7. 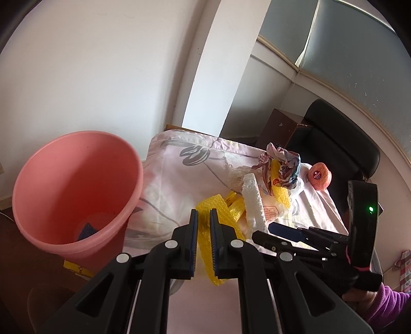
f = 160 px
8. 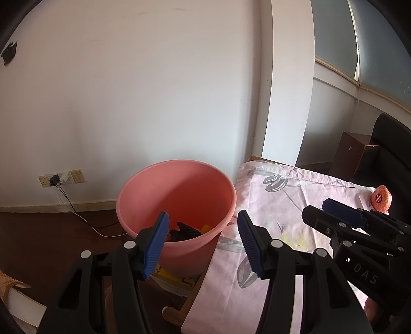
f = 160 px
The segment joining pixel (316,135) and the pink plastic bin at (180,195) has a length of 127 centimetres.
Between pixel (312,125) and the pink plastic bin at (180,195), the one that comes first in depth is the pink plastic bin at (180,195).
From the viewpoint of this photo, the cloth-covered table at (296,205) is 30 centimetres away.
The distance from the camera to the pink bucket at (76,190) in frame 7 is 26 centimetres.
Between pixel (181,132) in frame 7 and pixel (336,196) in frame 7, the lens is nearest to pixel (181,132) in frame 7.
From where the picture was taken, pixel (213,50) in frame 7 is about 50 centimetres away.
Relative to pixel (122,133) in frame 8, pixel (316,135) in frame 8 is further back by 41 centimetres.
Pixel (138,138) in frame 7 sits 75 centimetres from the camera.
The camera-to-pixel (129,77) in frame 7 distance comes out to 50 centimetres.
